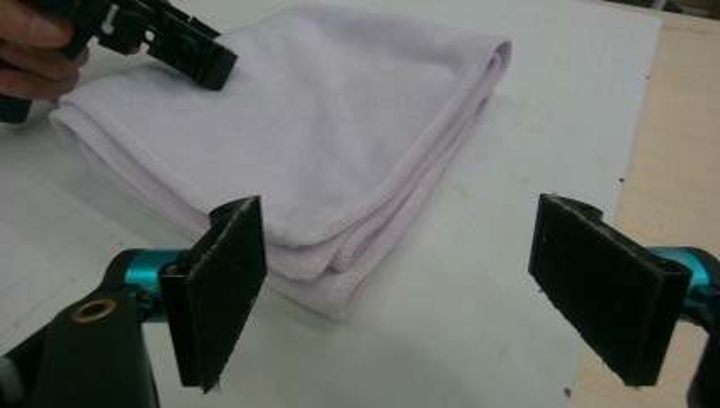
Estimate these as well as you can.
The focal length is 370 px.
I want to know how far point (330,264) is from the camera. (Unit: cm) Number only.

14.0

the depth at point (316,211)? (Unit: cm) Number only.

14.8

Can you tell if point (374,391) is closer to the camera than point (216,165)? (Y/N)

Y

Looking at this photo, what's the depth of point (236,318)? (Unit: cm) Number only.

8.2

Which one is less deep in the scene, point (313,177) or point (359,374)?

point (359,374)

